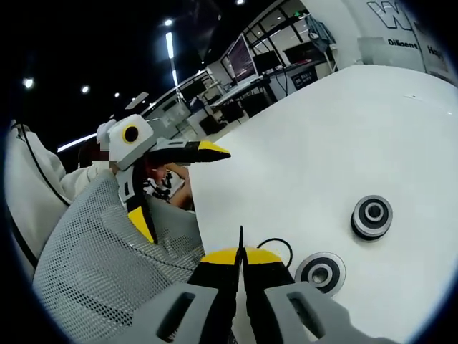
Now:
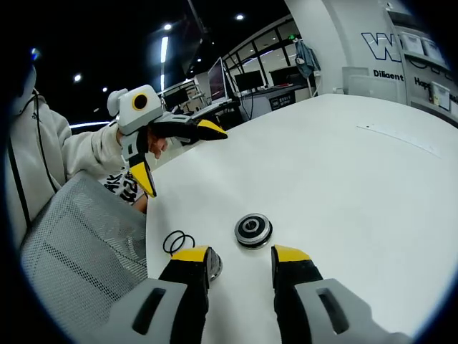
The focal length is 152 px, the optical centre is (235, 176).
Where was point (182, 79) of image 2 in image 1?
[194, 71]
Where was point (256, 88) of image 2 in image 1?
[274, 68]
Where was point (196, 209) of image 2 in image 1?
[275, 200]
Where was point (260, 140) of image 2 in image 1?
[315, 112]
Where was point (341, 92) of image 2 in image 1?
[361, 63]
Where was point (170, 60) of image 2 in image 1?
[179, 55]
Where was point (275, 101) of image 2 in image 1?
[297, 78]
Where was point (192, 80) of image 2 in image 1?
[205, 71]
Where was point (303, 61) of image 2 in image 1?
[317, 36]
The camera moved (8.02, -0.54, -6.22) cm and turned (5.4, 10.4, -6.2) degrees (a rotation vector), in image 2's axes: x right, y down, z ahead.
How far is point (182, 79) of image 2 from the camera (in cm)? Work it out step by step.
Match in image 1: (194, 71)
Lens distortion: too large to triangulate
Depth ≈ 452.7 cm
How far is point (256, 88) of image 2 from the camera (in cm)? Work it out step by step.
Match in image 1: (274, 68)
Lens distortion: too large to triangulate
Depth ≈ 259.7 cm
